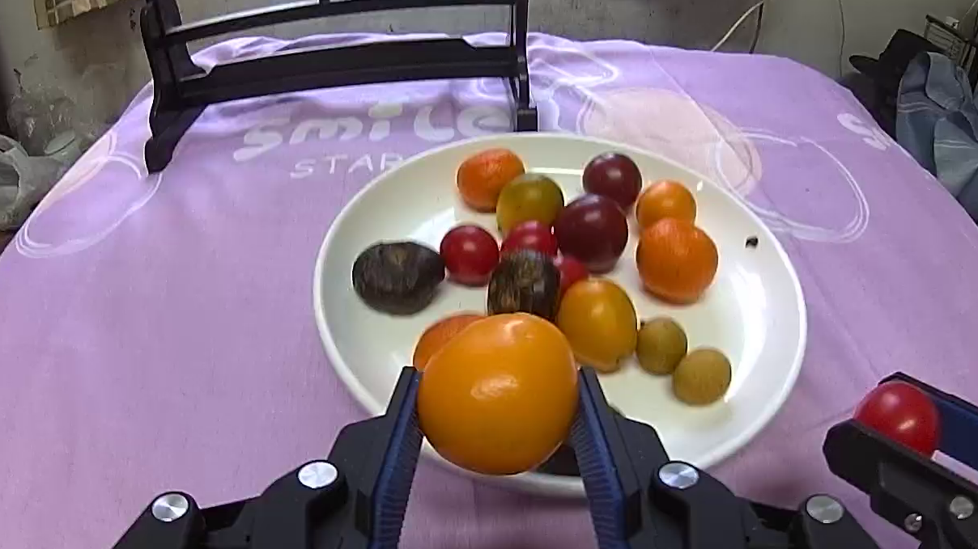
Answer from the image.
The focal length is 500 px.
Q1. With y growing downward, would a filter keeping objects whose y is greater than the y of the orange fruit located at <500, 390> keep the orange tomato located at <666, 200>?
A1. no

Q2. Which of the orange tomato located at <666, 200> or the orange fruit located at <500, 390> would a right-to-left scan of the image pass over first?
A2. the orange tomato

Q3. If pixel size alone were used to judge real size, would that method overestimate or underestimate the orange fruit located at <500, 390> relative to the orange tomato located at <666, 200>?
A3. overestimate

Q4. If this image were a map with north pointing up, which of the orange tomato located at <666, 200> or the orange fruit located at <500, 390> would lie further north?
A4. the orange tomato

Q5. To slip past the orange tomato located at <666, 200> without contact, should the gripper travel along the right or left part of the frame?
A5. left

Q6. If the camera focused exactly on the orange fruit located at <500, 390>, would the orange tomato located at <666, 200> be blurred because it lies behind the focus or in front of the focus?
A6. behind the focus

